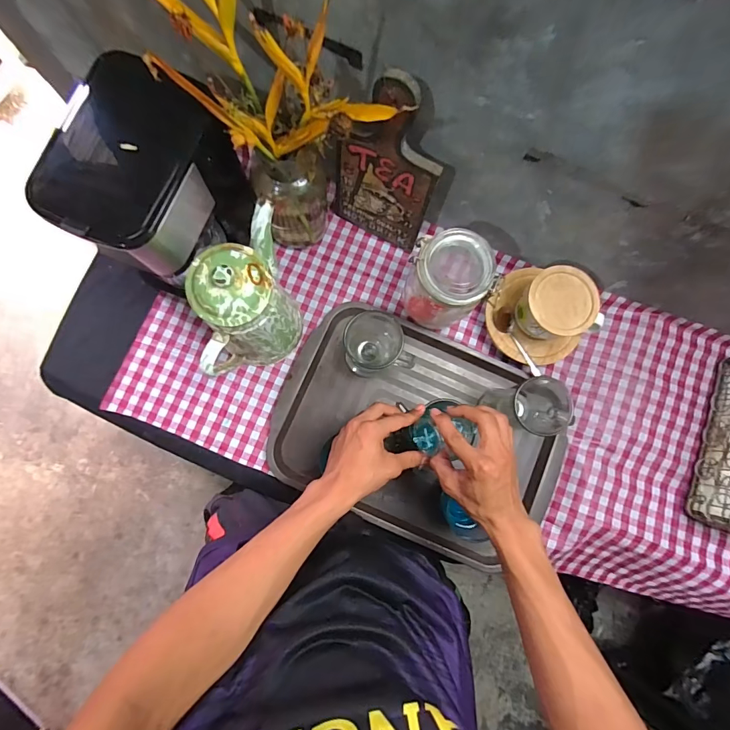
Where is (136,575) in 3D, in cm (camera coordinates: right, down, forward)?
(-67.0, 61.8, 115.0)

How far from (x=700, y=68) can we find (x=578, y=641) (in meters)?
0.479

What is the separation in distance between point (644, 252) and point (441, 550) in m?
0.490

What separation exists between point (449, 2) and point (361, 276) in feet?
1.186

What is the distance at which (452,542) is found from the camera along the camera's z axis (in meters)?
0.582

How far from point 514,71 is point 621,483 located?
1.815ft

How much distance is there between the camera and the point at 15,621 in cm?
109.9

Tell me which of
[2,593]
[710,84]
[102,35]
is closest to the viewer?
[710,84]

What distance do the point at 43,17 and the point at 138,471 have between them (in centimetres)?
107.7

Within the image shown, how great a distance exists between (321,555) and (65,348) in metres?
0.501

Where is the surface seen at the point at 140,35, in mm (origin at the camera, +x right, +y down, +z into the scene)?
(-285, -419, 497)

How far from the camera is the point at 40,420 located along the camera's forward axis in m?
1.182

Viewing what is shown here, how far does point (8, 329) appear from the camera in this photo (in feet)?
4.014

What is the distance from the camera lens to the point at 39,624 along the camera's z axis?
108.9cm

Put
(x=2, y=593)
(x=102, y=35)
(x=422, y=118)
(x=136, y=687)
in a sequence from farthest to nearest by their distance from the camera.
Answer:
(x=2, y=593) → (x=102, y=35) → (x=422, y=118) → (x=136, y=687)

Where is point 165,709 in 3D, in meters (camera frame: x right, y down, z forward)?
(-0.141, 0.243, 0.276)

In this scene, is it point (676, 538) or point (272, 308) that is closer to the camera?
point (272, 308)

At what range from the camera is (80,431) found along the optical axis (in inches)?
47.40

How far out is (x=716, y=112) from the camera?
0.323 metres

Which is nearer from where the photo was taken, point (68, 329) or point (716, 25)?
point (716, 25)

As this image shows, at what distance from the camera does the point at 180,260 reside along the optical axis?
467 millimetres

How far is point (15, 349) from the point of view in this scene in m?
1.223

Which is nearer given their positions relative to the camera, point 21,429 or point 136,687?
point 136,687
